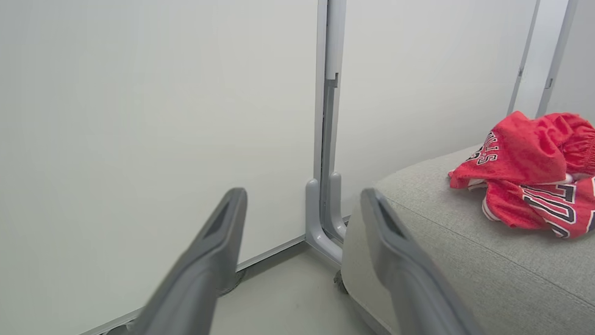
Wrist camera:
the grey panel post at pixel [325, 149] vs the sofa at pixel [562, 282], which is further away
grey panel post
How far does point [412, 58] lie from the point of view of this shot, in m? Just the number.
0.844
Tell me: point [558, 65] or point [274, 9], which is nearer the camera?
point [274, 9]
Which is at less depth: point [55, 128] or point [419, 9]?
point [55, 128]
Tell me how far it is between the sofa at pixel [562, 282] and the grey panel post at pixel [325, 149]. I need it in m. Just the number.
0.563
